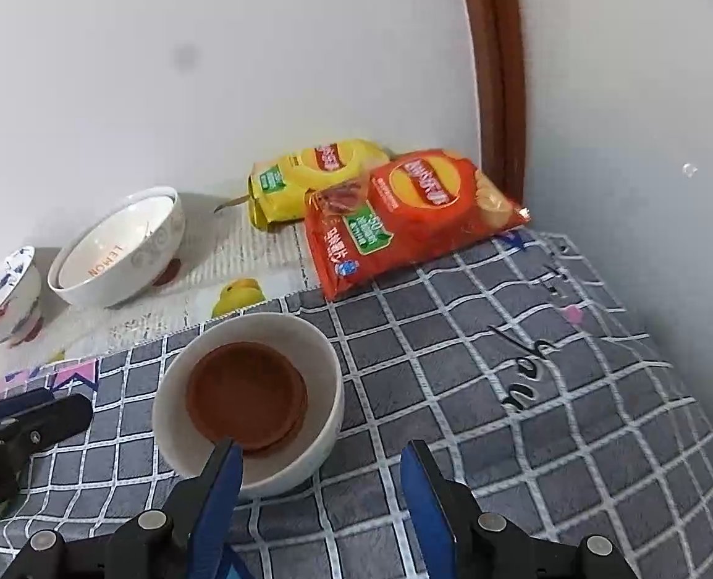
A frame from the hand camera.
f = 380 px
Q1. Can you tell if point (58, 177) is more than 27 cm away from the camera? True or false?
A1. True

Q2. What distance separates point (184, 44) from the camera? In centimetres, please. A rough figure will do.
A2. 37

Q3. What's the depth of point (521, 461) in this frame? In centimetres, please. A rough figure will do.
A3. 20

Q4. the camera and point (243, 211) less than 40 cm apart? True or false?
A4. False

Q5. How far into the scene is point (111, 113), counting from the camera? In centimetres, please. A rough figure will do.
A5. 39

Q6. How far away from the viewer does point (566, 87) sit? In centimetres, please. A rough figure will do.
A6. 36

